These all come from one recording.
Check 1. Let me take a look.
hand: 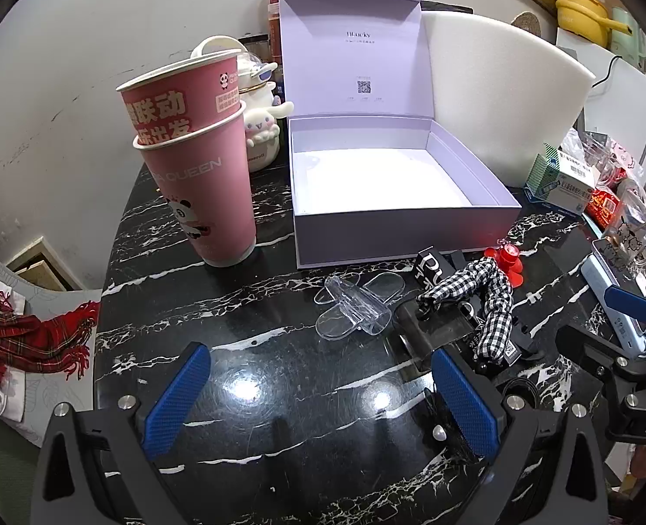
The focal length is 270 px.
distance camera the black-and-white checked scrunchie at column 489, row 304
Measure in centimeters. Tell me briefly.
16.1 cm from the camera.

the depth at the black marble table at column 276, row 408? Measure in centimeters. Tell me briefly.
That's 15.8 cm.

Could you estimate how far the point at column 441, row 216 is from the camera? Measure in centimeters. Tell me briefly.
Depth: 20.6 cm.

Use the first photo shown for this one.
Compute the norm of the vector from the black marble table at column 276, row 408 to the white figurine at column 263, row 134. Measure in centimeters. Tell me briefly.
Around 28.2 cm.

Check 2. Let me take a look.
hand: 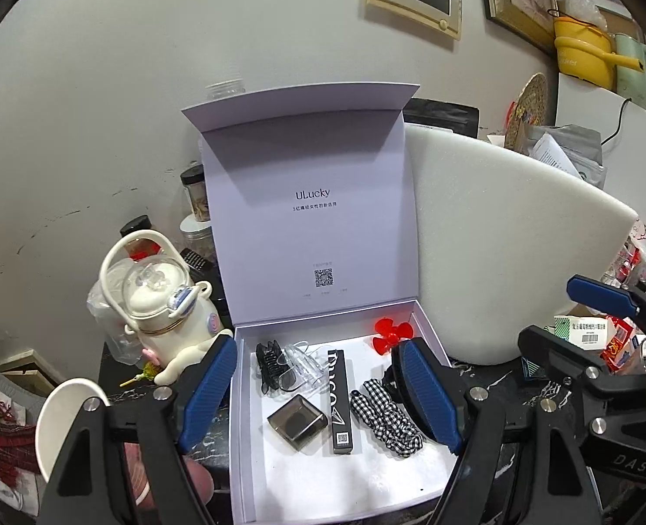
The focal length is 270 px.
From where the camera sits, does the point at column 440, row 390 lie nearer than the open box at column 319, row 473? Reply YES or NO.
YES

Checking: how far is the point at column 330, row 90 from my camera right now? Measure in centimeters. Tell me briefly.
That's 20.6 cm.

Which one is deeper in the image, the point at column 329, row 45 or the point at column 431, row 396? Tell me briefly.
The point at column 329, row 45 is further away.

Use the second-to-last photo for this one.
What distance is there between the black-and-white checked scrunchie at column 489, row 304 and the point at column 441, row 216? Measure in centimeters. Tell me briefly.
Around 8.4 cm, point to point.

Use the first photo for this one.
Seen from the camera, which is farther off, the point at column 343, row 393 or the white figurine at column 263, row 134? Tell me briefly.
The white figurine at column 263, row 134 is more distant.

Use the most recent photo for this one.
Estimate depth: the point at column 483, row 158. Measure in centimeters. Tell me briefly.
18.7 cm from the camera.

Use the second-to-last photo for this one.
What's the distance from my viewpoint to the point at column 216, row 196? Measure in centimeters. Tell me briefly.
Its depth is about 17.5 cm.

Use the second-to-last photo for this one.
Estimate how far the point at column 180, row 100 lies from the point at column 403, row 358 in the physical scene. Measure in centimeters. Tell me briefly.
About 22.1 cm apart.

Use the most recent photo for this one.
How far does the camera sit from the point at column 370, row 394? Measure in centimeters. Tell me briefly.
Roughly 25.3 cm.

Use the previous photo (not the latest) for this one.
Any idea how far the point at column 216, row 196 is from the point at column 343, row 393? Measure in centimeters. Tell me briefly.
approx 16.3 cm

